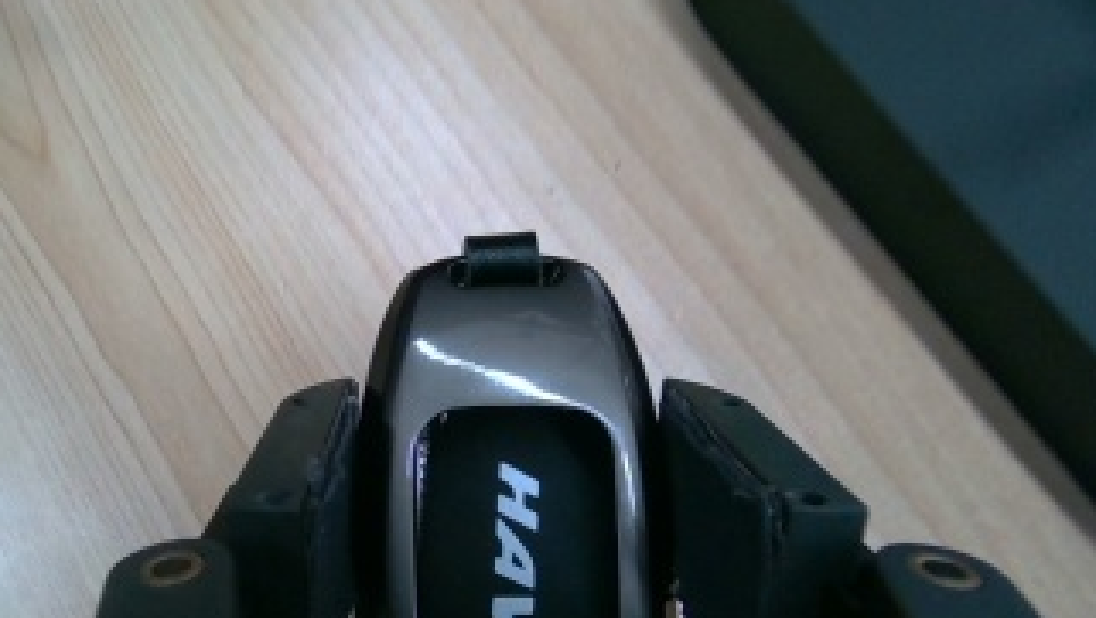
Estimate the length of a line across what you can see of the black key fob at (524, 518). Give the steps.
Actual span ~ 3.4 cm
Edges: (360, 518), (647, 518)
Apparent span = 647 - 360 = 287 px
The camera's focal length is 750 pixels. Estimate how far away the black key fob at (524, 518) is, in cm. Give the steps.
Depth = focal length * actual span / apparent span = 750 * 3.4 / 287 = 8.9 cm
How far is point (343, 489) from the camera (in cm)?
8.6
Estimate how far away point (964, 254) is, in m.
0.164
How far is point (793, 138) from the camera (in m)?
0.190
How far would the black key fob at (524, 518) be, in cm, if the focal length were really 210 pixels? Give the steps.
Depth = focal length * actual span / apparent span = 210 * 3.4 / 287 = 2.5 cm
